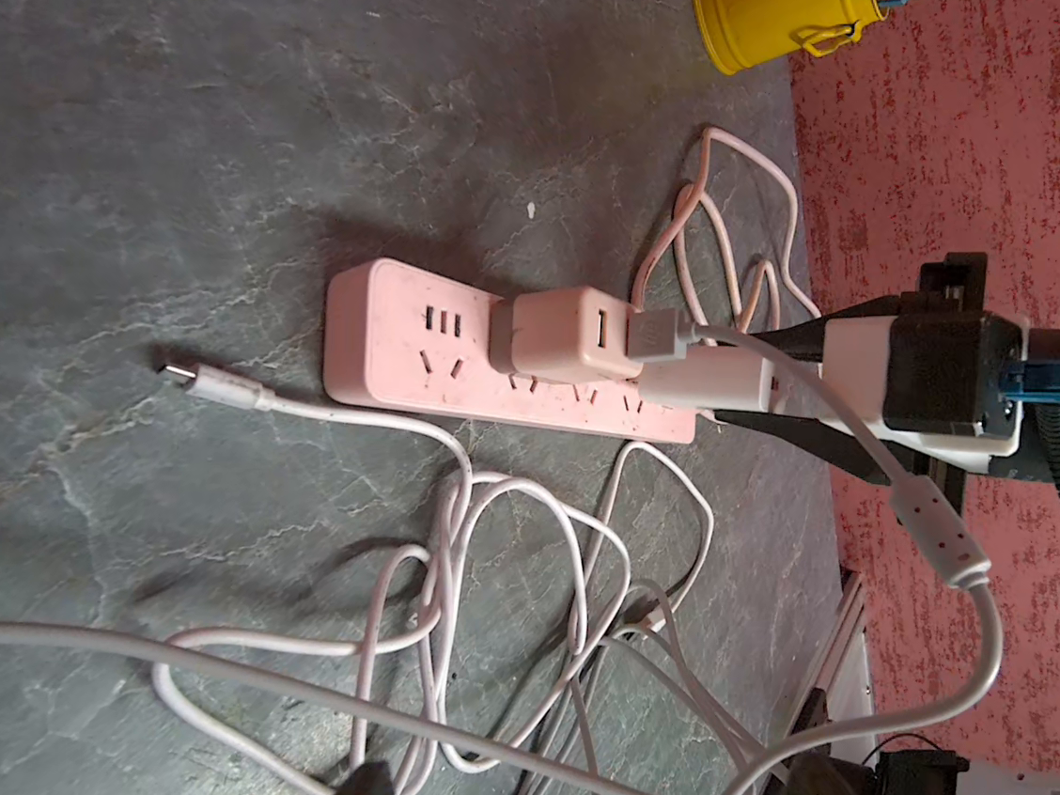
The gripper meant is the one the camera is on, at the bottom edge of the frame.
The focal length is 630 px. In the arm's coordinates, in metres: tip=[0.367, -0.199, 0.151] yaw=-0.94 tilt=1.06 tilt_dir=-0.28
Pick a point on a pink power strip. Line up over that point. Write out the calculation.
Pink power strip: pixel (404, 321)
Spot straight below the gripper: (207, 662)
Error right in the image ≈ 0.050 m
Error up in the image ≈ 0.094 m
Image right, in the arm's axes = (cos(yaw), sin(yaw)) = (cos(-0.94), sin(-0.94)) = (0.590, -0.808)
Image up, in the arm's axes = (-sin(yaw), cos(yaw)) = (0.808, 0.590)
Move = error right × image right + error up × image up = 0.050 × (0.590, -0.808) + 0.094 × (0.808, 0.590) = (0.105, 0.015) m
New position = tip + move = (0.367, -0.199) + (0.105, 0.015) = (0.472, -0.184) m
Distance to move = √(0.105² + 0.015²) = 0.106 m
Already lined up (within 0.02 m)? 0.106 ≥ 0.02, so no
